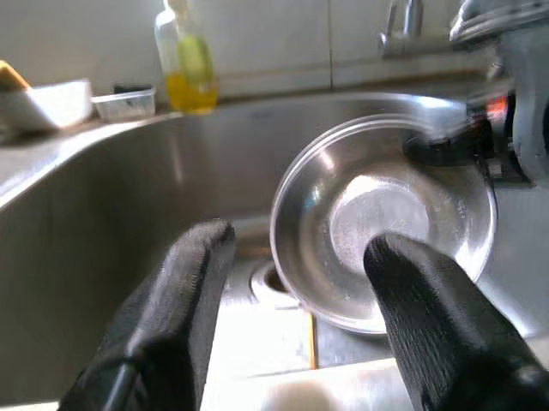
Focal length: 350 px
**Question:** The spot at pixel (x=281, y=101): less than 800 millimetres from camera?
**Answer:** yes

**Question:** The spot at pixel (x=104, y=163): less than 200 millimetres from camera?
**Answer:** no

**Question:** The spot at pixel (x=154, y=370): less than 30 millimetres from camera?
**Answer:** no

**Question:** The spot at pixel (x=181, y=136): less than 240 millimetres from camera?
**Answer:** no

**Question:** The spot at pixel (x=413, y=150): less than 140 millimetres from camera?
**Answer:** no

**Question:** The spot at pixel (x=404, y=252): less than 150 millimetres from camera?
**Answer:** yes

